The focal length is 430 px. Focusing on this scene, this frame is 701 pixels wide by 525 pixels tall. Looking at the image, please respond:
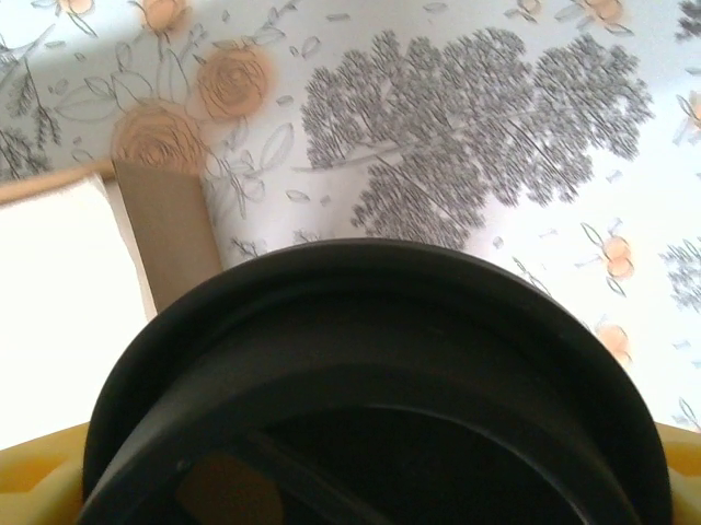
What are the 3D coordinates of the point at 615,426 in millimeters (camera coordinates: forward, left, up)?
(67, -41, -26)

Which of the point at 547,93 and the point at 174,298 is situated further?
the point at 547,93

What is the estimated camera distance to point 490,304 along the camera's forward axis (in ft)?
0.212

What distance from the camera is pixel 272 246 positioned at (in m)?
0.174

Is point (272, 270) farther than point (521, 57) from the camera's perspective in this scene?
No

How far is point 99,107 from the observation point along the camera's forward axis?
0.170 metres

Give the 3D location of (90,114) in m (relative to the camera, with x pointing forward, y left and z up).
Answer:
(0.171, 0.106, 0.060)

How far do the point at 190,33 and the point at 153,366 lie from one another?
147 millimetres

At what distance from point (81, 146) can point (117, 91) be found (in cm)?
2.7

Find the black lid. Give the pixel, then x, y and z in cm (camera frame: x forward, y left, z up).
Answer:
(372, 360), at (5.1, -0.2, -1.2)

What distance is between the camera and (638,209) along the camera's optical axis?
16.6 cm

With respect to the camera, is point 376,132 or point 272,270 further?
point 376,132

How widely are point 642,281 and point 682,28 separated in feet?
0.314

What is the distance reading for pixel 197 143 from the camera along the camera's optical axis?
17.0 cm

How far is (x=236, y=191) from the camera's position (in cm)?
17.2

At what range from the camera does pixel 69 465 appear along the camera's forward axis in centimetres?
6.8

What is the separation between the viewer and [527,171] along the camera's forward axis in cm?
16.6

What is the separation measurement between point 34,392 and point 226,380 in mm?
121
